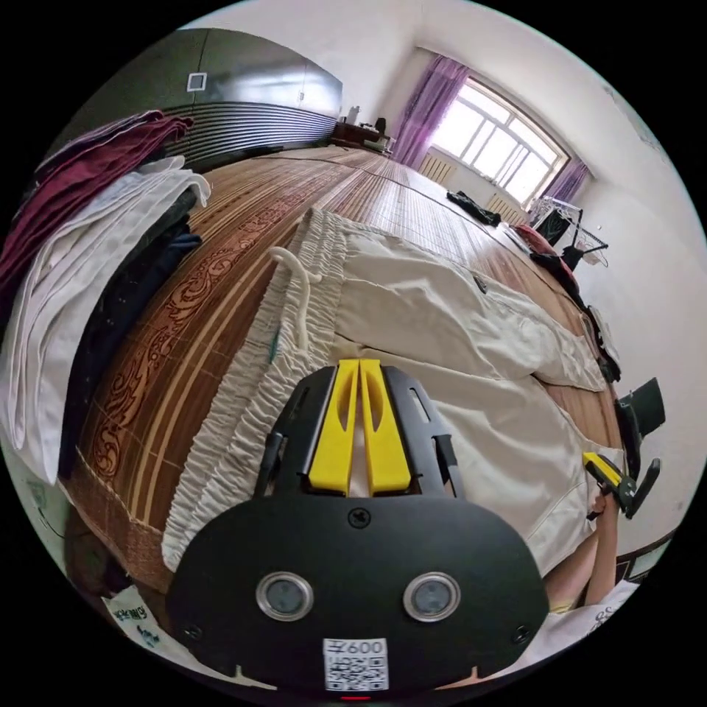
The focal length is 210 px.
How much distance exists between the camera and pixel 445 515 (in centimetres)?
4.5

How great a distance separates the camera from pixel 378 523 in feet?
0.15

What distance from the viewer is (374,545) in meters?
0.04

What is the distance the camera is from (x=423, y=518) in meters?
0.04

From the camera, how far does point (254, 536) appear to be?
0.04 meters

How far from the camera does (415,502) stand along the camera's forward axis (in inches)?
1.92

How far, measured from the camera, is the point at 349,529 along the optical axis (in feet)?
0.14
